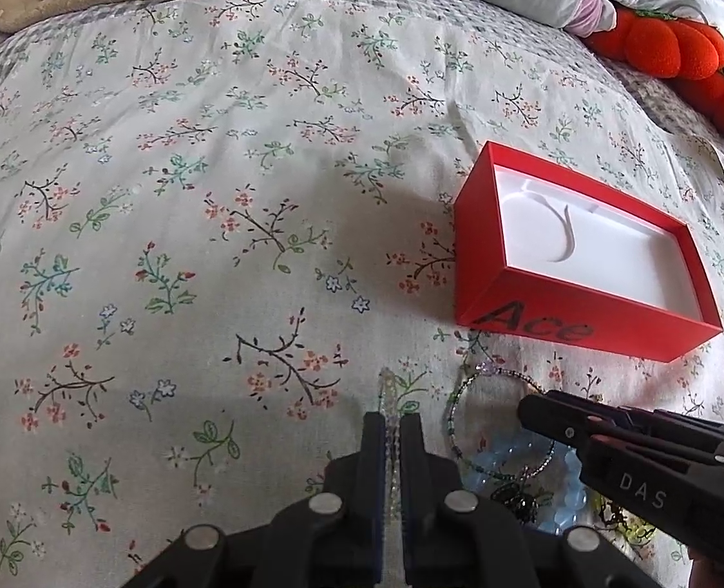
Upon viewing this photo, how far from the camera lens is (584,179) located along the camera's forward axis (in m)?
0.21

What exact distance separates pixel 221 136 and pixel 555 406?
0.27 meters

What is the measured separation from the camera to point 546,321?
0.631 feet

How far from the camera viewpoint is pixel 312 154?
26.5 centimetres

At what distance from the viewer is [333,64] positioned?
1.100ft

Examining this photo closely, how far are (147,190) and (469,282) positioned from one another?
20.4cm

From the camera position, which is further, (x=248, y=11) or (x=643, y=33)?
(x=643, y=33)

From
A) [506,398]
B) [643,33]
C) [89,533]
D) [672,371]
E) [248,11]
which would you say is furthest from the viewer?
[643,33]

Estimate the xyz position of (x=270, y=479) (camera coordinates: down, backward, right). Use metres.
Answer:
(0.079, -0.155, -0.041)

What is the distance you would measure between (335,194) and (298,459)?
0.15 m

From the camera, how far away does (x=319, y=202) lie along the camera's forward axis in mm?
235

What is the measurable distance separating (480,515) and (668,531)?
2.81 inches

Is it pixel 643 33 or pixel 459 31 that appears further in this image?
pixel 643 33

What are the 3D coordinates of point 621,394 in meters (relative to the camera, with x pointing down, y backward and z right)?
(0.060, -0.201, 0.160)

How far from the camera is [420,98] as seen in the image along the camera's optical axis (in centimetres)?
33.6

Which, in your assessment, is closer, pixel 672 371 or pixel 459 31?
pixel 672 371

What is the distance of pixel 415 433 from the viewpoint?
0.11 metres

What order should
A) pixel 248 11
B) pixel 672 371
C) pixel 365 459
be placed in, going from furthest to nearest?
1. pixel 248 11
2. pixel 672 371
3. pixel 365 459

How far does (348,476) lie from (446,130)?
0.30m

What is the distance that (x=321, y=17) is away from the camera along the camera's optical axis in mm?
331

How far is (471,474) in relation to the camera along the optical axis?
0.17 meters

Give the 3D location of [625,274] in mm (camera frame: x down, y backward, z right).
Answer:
(-15, -208, 163)

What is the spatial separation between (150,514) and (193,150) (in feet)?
0.74
